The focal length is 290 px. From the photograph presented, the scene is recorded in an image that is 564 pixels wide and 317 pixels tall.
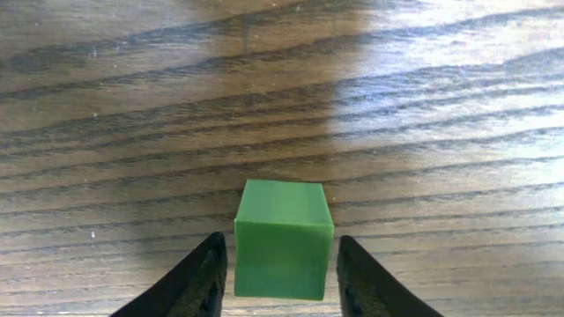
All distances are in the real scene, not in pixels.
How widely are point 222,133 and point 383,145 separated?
0.053 metres

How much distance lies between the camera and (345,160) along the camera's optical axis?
0.097m

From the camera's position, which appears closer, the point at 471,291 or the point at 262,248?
the point at 262,248

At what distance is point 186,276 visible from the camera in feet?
0.217

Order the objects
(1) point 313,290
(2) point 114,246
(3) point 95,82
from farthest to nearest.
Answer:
(2) point 114,246 > (3) point 95,82 > (1) point 313,290

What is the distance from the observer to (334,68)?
0.287ft

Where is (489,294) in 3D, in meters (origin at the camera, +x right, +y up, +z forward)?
(0.086, -0.055, 0.118)

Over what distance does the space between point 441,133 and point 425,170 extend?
0.013m

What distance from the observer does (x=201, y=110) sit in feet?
0.300

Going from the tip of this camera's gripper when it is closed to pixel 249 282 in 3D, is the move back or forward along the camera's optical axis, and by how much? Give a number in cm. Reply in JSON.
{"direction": "back", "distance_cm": 2.9}

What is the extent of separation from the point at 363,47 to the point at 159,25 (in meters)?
0.060

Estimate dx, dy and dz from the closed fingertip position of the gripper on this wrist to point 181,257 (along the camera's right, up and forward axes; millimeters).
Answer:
(-39, -7, 11)

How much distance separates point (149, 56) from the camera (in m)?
0.086

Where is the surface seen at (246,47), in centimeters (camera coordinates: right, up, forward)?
(-1.0, 3.4, 8.5)

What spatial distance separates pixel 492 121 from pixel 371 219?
5.1 cm

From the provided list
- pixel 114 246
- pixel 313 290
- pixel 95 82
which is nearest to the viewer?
pixel 313 290

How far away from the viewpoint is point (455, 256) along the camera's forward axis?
111mm

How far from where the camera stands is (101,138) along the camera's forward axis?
0.311 ft

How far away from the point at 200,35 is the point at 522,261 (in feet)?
0.470

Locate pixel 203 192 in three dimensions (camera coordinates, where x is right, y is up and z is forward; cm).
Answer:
(-2.7, -1.1, 10.1)

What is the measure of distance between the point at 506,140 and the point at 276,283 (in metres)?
0.088

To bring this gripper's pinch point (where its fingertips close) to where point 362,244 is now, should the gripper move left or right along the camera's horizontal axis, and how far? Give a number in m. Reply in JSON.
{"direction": "right", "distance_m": 0.031}

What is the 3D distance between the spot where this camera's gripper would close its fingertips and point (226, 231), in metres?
0.022

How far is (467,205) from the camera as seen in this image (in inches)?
4.07

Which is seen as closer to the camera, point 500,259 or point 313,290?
point 313,290

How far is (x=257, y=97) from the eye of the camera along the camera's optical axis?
0.090m

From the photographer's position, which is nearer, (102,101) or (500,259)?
(102,101)
